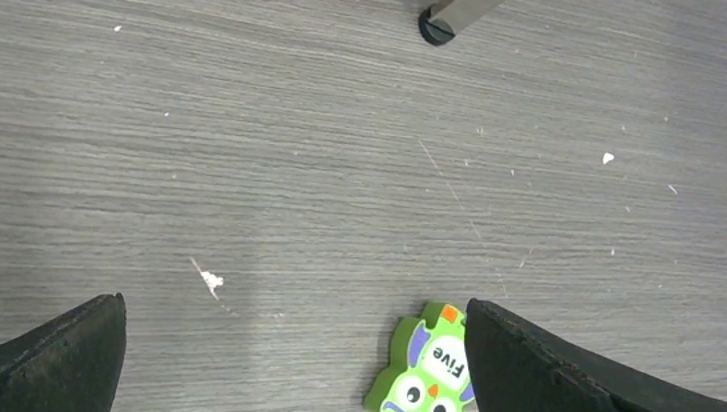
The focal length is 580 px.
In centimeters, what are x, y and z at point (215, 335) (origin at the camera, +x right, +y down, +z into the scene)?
(-7.2, 6.2, 26.9)

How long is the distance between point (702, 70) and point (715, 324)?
0.189m

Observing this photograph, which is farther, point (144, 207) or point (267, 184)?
point (267, 184)

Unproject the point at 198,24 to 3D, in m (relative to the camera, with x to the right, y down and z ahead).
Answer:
(-0.083, -0.090, 0.285)

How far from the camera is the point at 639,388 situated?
8.9 cm

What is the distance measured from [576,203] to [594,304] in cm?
6.6

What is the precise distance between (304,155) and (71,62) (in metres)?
0.120

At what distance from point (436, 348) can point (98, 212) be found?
0.182 metres

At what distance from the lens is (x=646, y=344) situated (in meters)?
0.403

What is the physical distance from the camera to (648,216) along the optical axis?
16.46 inches

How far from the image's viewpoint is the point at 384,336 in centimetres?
31.1

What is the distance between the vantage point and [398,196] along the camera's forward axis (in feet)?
1.071

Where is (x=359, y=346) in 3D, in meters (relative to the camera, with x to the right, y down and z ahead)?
(-0.003, 0.075, 0.304)

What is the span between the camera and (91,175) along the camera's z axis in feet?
0.826

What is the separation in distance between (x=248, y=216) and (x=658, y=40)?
0.334 meters

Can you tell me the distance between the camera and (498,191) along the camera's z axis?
36.0 centimetres

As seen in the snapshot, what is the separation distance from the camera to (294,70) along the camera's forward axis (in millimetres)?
306

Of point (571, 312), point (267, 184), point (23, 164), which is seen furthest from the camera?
point (571, 312)

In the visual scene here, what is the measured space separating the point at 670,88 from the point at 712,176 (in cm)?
7.4

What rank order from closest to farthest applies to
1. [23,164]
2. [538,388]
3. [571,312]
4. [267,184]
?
[538,388] → [23,164] → [267,184] → [571,312]

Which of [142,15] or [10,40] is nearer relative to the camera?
[10,40]

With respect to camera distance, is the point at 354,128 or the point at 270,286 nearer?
the point at 270,286

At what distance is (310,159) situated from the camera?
30.4 cm
